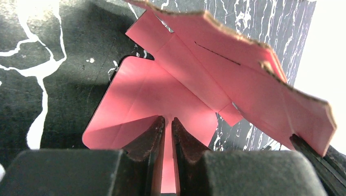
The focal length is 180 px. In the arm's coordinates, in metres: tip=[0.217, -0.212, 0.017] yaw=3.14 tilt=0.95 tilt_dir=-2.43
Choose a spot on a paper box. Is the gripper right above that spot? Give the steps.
Paper box: at (151, 94)
Spot straight below the gripper: (164, 119)
Offset right in the picture ~ -0.013 m
Offset up in the picture ~ 0.025 m
Picture right, in the arm's axes = (cos(yaw), sin(yaw)) = (cos(3.14), sin(3.14)) = (-1.000, 0.002)
Picture up, in the arm's axes = (-sin(yaw), cos(yaw)) = (-0.002, -1.000)
Move = offset right * picture right + offset up * picture up = -0.013 * (-1.000, 0.002) + 0.025 * (-0.002, -1.000) = (0.013, -0.025) m
Target = tip + move = (0.217, -0.212) + (0.013, -0.025) = (0.230, -0.237) m
Length of the move = sqrt(0.013**2 + (-0.025)**2) = 0.028 m
Lined up (within 0.02 m)? 0.028 >= 0.02, so no
